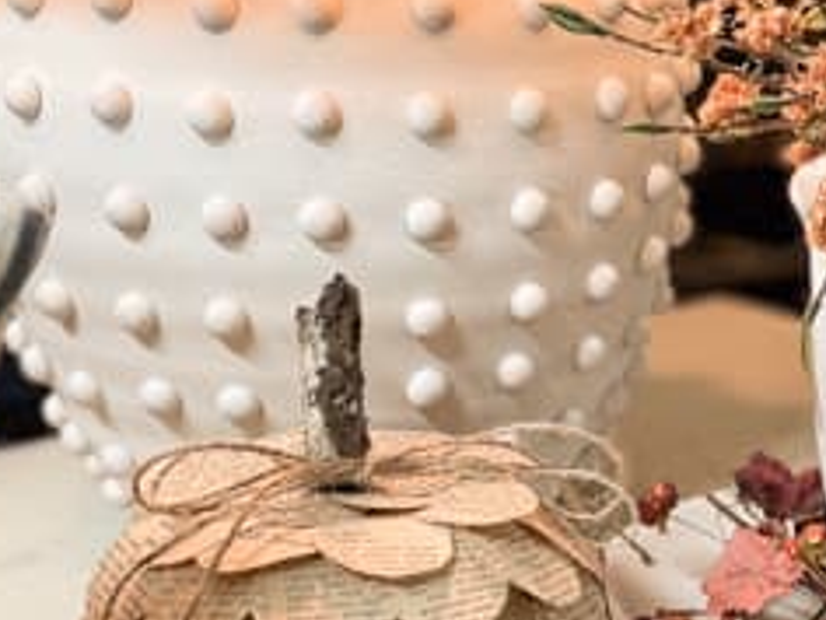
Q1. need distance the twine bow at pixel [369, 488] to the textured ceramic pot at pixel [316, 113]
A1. Just about 15.6cm.

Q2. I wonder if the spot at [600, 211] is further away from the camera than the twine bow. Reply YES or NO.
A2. YES

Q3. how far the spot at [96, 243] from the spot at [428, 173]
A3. I get 12.5cm.

